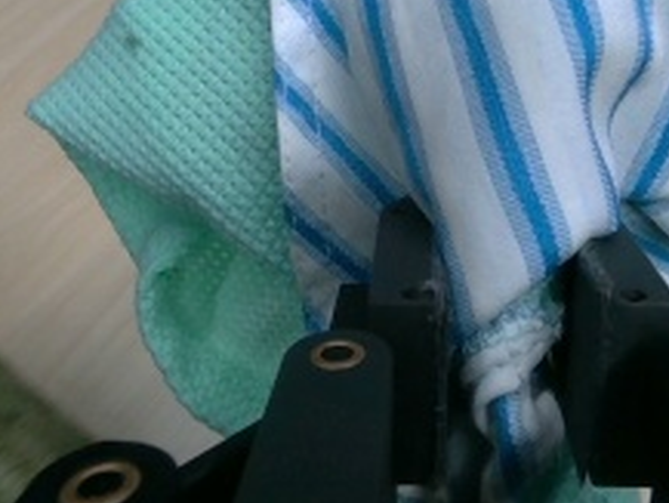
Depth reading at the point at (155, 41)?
approx. 10.3 cm
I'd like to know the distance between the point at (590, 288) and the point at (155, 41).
approx. 7.2 cm
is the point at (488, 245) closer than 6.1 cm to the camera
no
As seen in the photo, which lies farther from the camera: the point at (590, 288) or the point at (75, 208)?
the point at (75, 208)
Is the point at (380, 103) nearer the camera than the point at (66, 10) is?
yes
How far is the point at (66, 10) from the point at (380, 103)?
approx. 36.3 cm
